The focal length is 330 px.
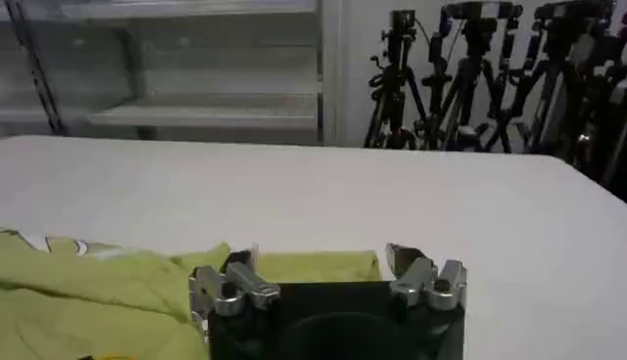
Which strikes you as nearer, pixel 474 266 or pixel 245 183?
pixel 474 266

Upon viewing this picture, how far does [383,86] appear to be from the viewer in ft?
3.705

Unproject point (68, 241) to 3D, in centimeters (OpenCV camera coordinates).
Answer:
(-29.2, 6.5, 37.6)

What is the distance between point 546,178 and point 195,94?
140.4 cm

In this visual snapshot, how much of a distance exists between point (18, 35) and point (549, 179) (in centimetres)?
149.4

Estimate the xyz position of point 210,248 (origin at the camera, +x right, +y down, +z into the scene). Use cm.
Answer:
(-12.0, 7.1, 36.4)

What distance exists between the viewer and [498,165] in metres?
0.563

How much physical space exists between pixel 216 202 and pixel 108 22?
1.310 metres

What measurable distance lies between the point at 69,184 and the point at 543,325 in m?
0.657

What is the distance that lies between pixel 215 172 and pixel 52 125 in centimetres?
100.2

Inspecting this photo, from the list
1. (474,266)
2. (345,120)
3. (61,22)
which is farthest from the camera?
(345,120)

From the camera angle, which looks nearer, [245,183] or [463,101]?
[245,183]

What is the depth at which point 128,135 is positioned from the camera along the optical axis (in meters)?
1.525

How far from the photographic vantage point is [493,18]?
3.433ft

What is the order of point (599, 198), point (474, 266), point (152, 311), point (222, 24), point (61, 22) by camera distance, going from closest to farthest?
point (152, 311) < point (474, 266) < point (599, 198) < point (61, 22) < point (222, 24)

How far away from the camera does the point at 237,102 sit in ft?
4.383

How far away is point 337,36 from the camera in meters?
1.379

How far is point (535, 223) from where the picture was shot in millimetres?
400

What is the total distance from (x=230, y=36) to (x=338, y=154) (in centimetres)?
104.1

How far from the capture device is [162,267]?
33.2 cm

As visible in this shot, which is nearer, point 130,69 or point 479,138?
point 479,138

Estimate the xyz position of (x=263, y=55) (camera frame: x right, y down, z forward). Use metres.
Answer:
(-0.234, -0.563, 1.393)

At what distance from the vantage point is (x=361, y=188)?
0.496 meters
